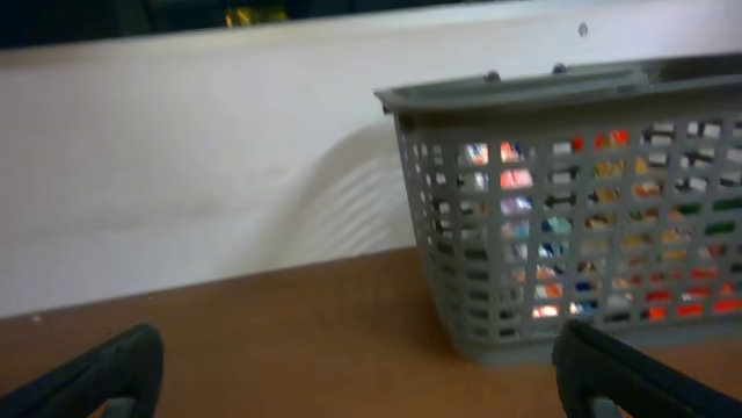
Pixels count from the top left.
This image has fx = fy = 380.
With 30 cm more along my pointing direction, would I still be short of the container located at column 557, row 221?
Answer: no
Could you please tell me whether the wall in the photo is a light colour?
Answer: Yes, the wall is white or off-white.
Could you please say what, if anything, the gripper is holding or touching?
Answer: The gripper does not appear to be holding or touching anything.
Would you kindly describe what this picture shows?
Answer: The slightly blurry picture shows a grey plastic basket with many holes, holding colourful items, on a brown surface in front of a white wall, with two dark gripper fingers at the bottom edge.
